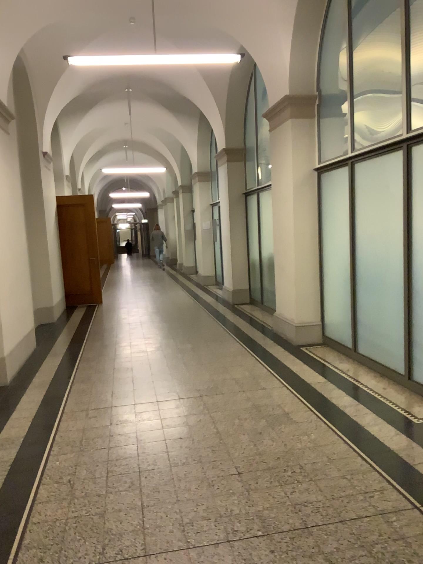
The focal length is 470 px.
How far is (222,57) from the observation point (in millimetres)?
4184

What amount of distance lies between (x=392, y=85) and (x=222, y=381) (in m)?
3.08

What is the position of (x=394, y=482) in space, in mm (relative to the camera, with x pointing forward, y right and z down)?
(2693, 1043, 1158)

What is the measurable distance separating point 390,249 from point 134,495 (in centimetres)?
311

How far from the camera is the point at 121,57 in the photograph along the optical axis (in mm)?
3986

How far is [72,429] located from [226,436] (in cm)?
120

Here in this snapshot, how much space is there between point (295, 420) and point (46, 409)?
2105 mm

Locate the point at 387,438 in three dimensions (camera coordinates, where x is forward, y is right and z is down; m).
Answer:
(3.23, 1.21, 1.09)

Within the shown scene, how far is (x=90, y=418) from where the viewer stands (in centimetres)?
381

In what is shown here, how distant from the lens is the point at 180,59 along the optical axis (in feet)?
13.3

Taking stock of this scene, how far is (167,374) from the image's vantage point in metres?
4.84

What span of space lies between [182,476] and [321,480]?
2.74 ft

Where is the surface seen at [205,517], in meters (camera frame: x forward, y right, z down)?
(2.47, -0.04, 1.25)

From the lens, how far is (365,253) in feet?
15.8

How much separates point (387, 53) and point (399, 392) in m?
2.91

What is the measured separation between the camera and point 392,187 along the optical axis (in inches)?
168

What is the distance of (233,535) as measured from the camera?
91.3 inches

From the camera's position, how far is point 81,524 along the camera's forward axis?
2.46 m
